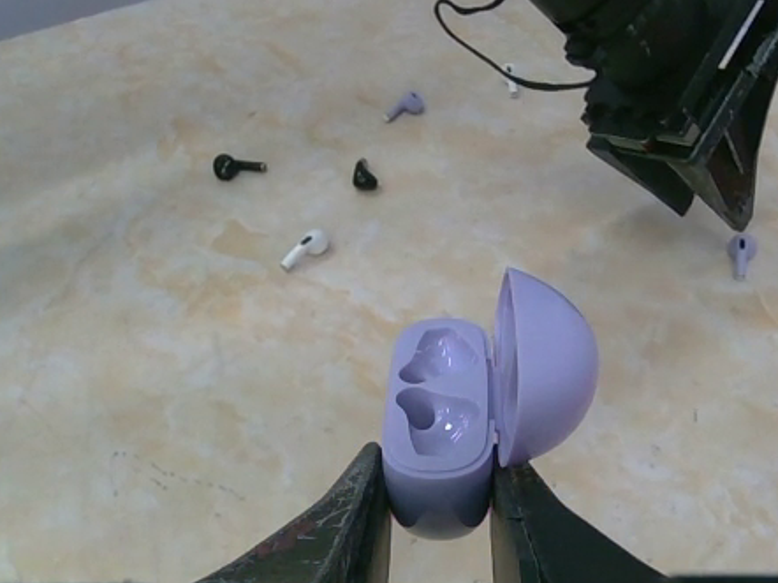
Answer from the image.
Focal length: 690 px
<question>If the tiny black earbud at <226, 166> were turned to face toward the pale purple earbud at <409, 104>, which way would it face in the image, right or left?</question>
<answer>right</answer>
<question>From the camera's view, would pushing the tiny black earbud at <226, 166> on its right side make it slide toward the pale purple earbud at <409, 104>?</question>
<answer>no</answer>
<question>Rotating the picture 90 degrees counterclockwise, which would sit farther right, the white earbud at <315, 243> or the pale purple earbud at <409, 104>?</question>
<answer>the white earbud</answer>
